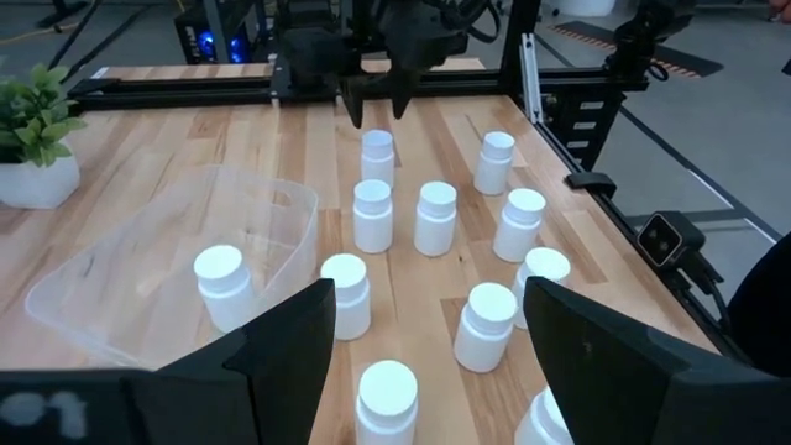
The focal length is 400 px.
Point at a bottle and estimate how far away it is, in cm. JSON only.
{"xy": [435, 211], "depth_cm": 38.8}
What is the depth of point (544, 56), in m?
3.228
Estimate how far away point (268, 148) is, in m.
0.579
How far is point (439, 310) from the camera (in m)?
0.372
